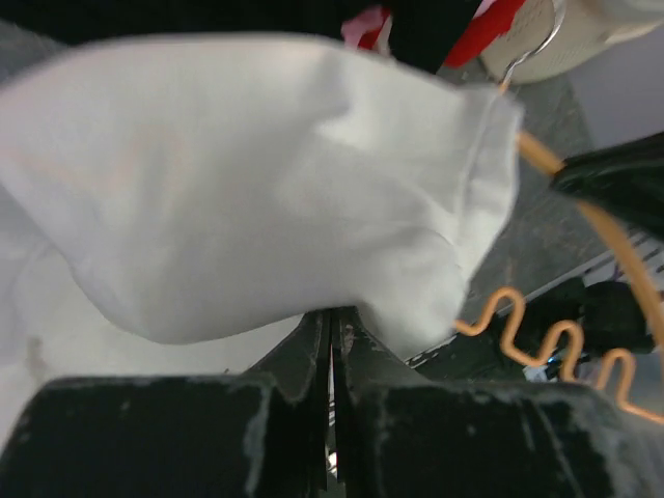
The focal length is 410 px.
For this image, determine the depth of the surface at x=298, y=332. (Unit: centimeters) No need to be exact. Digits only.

10

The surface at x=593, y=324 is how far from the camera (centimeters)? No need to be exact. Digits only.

46

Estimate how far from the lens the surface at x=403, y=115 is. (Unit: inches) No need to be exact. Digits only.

7

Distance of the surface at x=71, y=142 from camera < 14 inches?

Yep.

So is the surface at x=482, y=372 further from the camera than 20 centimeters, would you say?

Yep.

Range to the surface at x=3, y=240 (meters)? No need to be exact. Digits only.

0.33

